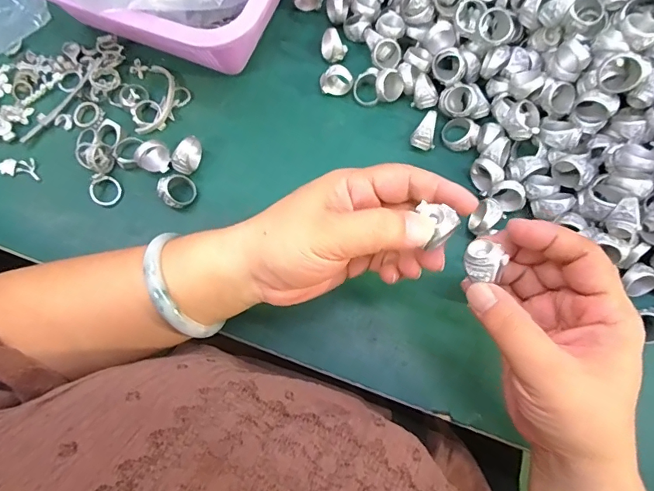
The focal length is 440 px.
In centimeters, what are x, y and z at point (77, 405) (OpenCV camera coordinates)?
(-10.9, 7.0, 19.2)

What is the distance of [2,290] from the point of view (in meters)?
0.255

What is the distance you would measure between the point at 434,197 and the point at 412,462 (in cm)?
13.9

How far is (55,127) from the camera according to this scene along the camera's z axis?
14.38 inches

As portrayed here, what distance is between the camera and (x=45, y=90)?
1.227ft

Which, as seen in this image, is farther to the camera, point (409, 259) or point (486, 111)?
point (486, 111)

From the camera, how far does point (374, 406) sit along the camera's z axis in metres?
0.350

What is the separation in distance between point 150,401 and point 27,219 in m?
0.235

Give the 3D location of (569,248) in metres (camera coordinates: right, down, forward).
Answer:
(0.121, 0.001, 0.218)

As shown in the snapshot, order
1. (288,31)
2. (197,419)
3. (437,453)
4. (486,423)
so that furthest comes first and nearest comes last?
(288,31), (437,453), (486,423), (197,419)

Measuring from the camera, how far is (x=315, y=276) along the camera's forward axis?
9.02 inches

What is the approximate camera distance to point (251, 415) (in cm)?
20.9

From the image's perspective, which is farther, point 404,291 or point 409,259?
point 404,291

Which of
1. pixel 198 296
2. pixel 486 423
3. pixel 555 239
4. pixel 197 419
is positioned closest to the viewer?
pixel 197 419

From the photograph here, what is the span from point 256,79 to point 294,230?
213mm

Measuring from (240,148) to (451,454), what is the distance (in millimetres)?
306

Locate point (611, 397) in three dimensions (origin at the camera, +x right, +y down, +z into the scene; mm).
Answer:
(131, 70, 203)

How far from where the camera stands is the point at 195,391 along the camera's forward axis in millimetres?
211

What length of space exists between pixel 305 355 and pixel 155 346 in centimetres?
10.5

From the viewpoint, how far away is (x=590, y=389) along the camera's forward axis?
202 millimetres

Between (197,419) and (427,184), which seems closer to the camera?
(197,419)

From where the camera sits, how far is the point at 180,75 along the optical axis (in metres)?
0.380
